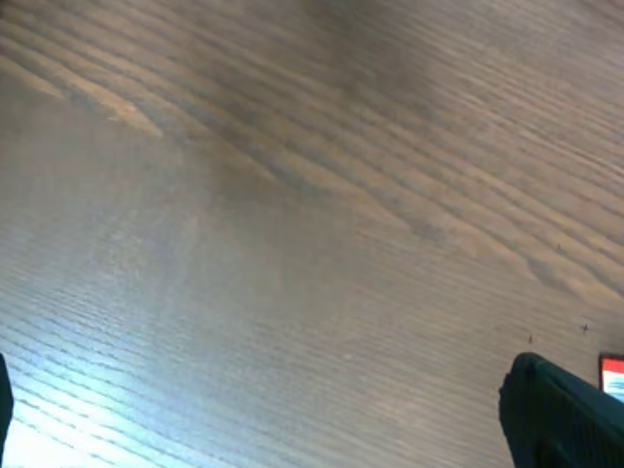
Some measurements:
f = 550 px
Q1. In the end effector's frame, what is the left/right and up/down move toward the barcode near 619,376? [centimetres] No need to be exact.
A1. Move 23 centimetres to the right and 18 centimetres down.

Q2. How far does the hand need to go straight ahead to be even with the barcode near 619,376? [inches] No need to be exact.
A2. The barcode near 619,376 is 7 inches ahead.

